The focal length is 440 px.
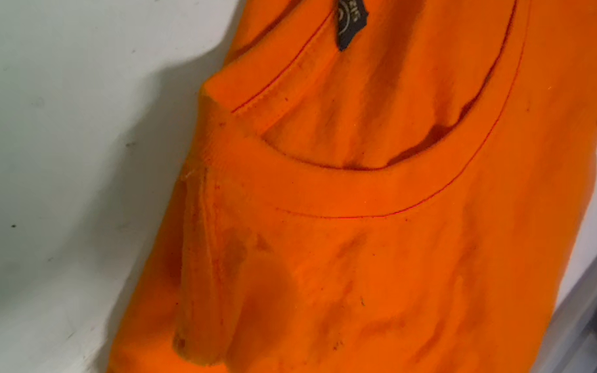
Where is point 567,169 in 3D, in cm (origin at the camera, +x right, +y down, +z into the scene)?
(13.4, -0.8, 23.3)

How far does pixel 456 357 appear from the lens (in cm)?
20.0

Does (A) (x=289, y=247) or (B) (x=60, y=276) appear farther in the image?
(A) (x=289, y=247)

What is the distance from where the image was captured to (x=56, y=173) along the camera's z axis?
13.2cm

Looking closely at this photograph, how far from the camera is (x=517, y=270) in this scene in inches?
8.61

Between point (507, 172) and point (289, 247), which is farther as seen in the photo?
point (507, 172)

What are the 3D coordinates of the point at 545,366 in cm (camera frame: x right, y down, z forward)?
(13.8, 9.5, 25.7)

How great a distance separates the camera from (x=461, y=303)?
202 millimetres

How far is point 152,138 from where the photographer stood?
14.5cm

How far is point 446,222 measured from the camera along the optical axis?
196 mm

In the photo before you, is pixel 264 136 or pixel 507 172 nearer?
pixel 264 136

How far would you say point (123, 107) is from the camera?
14.0cm

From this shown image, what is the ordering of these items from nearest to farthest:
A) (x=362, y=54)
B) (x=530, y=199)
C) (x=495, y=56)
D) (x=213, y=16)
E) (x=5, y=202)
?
1. (x=5, y=202)
2. (x=213, y=16)
3. (x=362, y=54)
4. (x=495, y=56)
5. (x=530, y=199)

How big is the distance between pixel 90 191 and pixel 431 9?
14.0 centimetres

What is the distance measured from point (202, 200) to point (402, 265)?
96 millimetres

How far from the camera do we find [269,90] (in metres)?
0.158

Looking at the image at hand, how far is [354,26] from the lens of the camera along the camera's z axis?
0.171 metres

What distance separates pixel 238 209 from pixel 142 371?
5.9cm

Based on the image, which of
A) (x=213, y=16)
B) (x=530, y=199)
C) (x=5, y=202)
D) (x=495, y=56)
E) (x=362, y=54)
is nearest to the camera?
(x=5, y=202)

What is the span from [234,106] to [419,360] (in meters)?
0.128

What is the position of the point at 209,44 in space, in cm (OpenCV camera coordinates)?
(-3.1, -4.6, 15.3)

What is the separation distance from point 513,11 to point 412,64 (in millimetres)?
61
